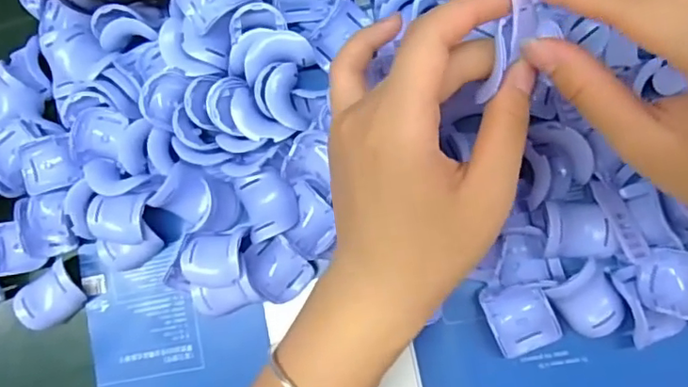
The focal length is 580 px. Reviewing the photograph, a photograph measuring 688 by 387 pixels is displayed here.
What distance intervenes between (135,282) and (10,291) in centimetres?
8.0

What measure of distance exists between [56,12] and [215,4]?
0.120 m

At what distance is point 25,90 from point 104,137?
6.4 centimetres

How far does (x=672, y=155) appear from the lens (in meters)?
0.207

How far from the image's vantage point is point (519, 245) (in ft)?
1.012

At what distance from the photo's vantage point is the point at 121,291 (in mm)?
346

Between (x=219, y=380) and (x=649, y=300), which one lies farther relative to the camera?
(x=219, y=380)

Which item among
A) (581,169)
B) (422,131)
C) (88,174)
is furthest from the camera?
(88,174)

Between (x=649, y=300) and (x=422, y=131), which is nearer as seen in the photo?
(x=422, y=131)

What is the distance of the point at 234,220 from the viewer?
331 millimetres

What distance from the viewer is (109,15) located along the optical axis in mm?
321

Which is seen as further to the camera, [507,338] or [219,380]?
[219,380]

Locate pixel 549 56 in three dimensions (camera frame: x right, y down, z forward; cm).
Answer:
(7.7, -5.2, 21.6)

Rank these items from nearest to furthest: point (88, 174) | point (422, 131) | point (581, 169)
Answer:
point (422, 131) < point (581, 169) < point (88, 174)

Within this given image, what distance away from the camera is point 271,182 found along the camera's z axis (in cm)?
31.8

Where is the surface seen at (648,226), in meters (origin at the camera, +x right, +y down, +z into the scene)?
(0.150, 0.015, 0.290)

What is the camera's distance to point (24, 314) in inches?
13.35

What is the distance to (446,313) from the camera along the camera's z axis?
0.313 metres

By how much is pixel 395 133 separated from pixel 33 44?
0.846ft

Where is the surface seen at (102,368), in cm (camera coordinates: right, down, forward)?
(-14.2, 10.2, 34.9)

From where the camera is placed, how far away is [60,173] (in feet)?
1.123

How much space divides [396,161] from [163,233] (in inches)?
6.99

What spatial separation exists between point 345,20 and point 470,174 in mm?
135
